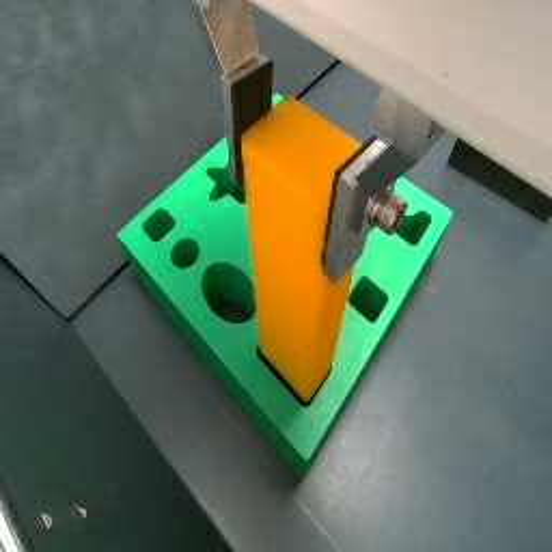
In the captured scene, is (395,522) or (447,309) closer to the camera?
(395,522)

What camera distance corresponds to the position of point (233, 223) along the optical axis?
32.1 centimetres

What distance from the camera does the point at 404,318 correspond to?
33.1 centimetres

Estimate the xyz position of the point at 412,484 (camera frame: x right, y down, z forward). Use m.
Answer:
(0.114, 0.122, 0.266)

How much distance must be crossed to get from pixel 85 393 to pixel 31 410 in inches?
2.63

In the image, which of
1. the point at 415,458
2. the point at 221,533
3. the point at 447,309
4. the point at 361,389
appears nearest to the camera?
the point at 221,533

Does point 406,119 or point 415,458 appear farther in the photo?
point 415,458

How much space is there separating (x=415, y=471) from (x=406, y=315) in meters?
0.110

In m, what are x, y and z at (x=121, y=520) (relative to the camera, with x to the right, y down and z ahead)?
(-0.080, 0.099, 0.181)

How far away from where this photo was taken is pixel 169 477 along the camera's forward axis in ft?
0.849

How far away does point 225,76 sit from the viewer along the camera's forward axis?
0.130 m

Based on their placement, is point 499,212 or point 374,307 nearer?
point 374,307

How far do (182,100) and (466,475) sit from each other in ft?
1.299

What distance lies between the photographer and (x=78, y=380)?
26.0 centimetres

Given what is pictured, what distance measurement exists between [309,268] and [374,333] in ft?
0.468

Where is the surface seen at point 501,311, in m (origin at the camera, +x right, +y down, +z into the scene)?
(0.231, 0.025, 0.333)

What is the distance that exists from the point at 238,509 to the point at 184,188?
0.227 metres

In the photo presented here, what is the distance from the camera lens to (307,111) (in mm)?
145

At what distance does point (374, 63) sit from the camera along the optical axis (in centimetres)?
7.3

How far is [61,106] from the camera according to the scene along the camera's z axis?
323 mm

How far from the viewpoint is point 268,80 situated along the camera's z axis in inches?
5.48

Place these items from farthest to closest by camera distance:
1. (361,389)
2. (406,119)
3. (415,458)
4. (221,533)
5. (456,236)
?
1. (456,236)
2. (361,389)
3. (415,458)
4. (221,533)
5. (406,119)

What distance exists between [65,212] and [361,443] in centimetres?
31.8
